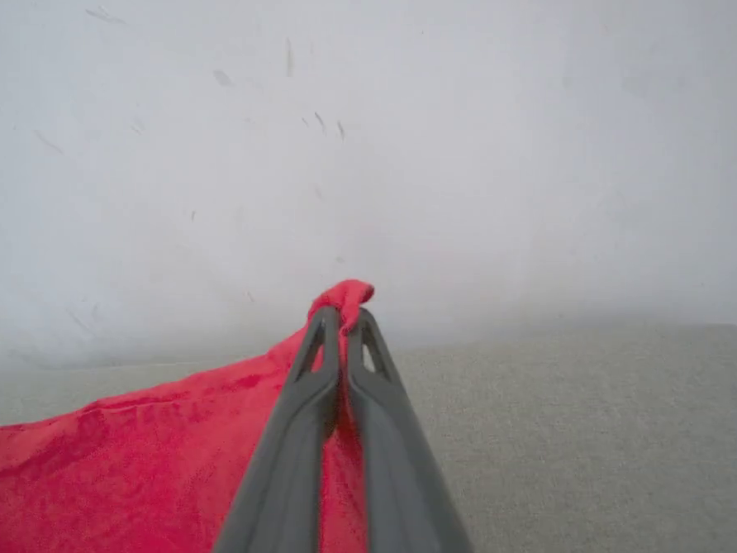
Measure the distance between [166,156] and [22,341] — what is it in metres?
0.44

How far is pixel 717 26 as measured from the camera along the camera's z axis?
0.33 meters

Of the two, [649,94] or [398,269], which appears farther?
[398,269]

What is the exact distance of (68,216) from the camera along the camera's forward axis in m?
0.45

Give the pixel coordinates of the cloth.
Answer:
[344, 296]

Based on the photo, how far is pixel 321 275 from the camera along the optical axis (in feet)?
1.64

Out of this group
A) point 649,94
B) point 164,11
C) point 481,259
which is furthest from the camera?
point 481,259

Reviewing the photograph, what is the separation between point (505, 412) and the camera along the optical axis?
0.35 meters

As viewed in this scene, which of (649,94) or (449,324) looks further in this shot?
(449,324)

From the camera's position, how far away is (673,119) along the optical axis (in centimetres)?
38.1

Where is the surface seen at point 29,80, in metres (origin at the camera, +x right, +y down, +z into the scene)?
(-0.318, -0.184, 0.350)

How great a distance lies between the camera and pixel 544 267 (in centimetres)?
49.0

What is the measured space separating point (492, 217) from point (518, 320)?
0.543ft

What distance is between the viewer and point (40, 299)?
53.2cm

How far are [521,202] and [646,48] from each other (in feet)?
0.54

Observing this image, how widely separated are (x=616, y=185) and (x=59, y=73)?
21.67 inches

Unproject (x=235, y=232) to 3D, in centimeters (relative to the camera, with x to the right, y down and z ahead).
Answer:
(-15.4, -5.1, 46.1)

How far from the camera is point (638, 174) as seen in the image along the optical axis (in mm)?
415
